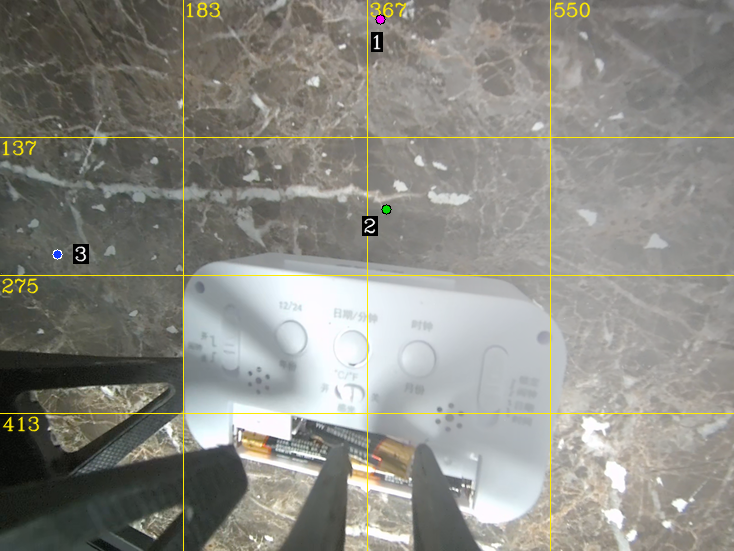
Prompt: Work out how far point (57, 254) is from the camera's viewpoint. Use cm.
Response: 19

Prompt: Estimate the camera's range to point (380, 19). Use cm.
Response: 14

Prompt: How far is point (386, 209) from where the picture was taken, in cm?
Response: 15

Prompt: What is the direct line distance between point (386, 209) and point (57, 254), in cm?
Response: 20

